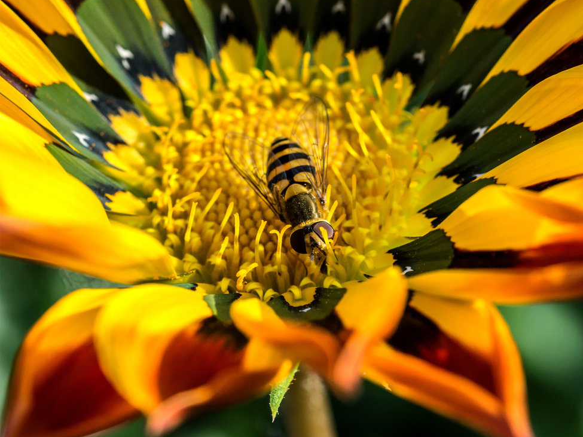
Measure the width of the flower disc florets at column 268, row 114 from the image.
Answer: 0.9 in
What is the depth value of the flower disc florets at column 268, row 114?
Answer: 2.9 in
